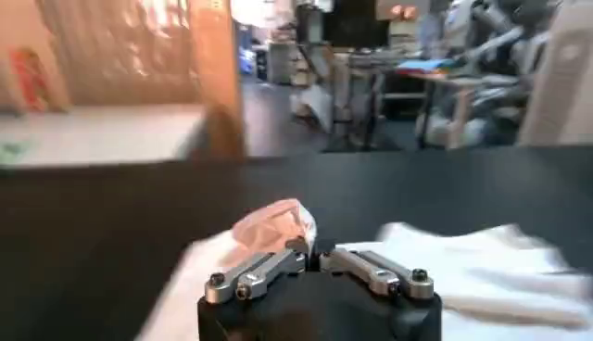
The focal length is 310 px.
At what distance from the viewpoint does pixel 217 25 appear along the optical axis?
1.01 m

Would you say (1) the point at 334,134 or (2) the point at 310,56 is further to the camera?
(2) the point at 310,56

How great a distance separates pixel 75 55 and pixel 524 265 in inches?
60.09

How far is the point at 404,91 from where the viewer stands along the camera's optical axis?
13.589 feet

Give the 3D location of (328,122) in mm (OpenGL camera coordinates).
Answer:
(395, 558, -3558)

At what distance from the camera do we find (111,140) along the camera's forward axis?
0.79 m

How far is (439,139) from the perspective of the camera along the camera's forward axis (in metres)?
2.91

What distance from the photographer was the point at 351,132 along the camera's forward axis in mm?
2994

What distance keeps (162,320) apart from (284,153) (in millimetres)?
2744

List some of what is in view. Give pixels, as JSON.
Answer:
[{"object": "T-shirt", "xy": [273, 225]}]

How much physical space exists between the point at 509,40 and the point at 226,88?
2.38 meters

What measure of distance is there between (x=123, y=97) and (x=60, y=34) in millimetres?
300

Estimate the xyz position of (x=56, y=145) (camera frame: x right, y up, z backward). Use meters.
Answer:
(-0.600, 0.065, -0.767)

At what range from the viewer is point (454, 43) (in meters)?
2.83

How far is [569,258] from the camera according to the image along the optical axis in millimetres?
358

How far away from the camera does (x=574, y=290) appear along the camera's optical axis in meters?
0.29

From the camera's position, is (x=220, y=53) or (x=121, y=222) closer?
(x=121, y=222)
